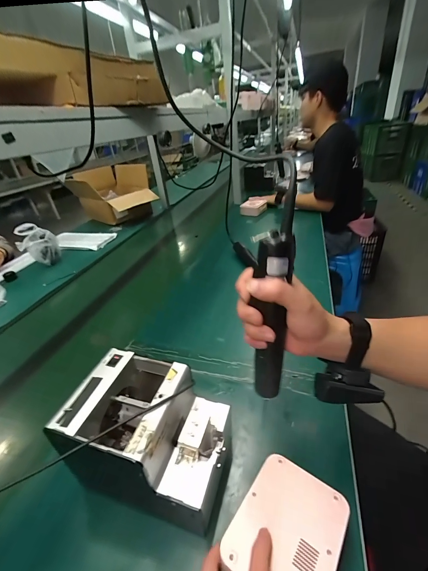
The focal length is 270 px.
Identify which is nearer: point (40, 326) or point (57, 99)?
point (57, 99)

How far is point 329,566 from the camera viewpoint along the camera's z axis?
0.816ft

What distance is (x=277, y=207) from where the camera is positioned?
4.366ft

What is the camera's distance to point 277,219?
46.67 inches

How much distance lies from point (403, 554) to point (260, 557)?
255 mm

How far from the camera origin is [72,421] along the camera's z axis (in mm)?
294

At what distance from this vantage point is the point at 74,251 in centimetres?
113.7

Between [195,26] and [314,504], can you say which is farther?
[195,26]

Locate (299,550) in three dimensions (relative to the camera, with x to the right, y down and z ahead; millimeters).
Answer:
(83, 260, 260)

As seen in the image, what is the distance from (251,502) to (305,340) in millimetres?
189

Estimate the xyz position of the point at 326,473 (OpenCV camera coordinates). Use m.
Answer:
(0.158, 0.264, 0.373)

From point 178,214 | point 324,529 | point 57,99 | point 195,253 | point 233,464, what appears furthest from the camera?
point 178,214

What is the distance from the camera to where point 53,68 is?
0.43 m

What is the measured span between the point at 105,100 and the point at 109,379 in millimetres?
505

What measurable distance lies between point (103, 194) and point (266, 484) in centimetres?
169.6

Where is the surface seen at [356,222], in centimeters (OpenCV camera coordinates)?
(72.4, -32.0, 135.4)

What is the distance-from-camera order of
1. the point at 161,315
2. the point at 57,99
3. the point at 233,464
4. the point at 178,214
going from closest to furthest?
the point at 233,464
the point at 57,99
the point at 161,315
the point at 178,214

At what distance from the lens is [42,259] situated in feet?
3.35

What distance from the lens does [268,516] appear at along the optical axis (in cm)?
28.4

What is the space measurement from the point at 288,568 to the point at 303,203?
1.24m

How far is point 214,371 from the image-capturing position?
1.696ft

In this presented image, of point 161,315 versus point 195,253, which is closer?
point 161,315

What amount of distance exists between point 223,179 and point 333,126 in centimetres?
58.3
